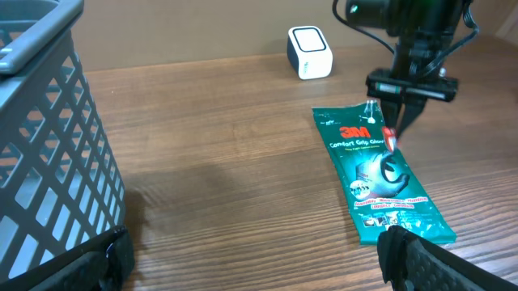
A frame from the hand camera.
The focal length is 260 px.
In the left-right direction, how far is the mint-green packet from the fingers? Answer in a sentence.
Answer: I'd say 19.4 centimetres right.
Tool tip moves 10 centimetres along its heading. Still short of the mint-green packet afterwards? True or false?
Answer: true
